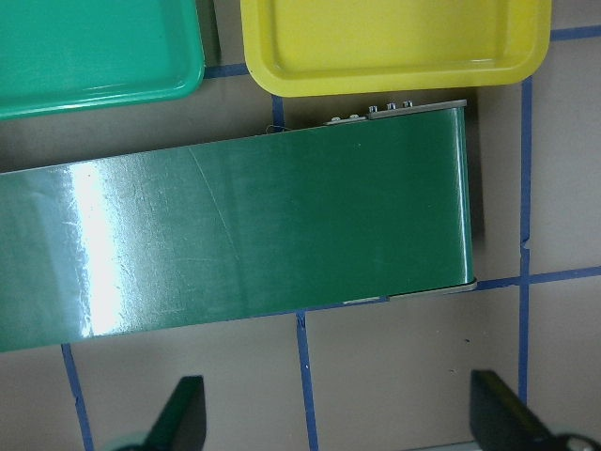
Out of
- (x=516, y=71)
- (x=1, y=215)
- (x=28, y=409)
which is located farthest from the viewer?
(x=28, y=409)

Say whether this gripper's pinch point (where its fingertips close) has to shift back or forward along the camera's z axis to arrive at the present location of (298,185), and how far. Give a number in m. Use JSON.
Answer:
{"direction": "forward", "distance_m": 0.192}

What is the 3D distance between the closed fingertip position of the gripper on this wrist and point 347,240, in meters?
0.209

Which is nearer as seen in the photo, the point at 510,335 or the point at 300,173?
the point at 300,173

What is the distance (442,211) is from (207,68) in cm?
24.3

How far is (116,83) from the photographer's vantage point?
0.390 meters

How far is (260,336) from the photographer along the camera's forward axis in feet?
1.479

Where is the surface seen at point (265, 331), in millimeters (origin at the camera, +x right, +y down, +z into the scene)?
(-42, 112, 450)

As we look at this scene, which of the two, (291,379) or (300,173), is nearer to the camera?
(300,173)

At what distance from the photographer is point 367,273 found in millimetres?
368

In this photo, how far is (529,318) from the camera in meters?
0.462

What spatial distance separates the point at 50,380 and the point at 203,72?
0.352 meters

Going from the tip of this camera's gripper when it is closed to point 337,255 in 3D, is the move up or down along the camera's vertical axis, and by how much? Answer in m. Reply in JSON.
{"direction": "up", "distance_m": 0.033}

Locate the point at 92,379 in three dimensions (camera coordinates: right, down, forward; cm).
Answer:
(-22.3, 16.3, 45.2)

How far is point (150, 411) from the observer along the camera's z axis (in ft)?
1.523

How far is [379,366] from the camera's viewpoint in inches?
18.34

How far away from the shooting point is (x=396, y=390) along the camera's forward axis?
0.473 meters

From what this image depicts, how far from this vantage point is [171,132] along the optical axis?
40.3 cm

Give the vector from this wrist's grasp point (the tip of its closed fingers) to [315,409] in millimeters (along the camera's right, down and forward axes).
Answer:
(0, 143, 314)

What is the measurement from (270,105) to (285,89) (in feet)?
0.108

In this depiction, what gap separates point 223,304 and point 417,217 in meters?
0.179

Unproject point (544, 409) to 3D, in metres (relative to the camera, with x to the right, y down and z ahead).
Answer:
(0.270, 0.211, 0.489)

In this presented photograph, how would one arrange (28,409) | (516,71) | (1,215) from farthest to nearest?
1. (28,409)
2. (516,71)
3. (1,215)

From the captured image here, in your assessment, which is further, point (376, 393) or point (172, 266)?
point (376, 393)

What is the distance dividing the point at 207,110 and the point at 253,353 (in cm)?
25.0

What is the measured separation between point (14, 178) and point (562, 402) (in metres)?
0.591

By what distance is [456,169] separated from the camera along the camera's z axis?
1.161 ft
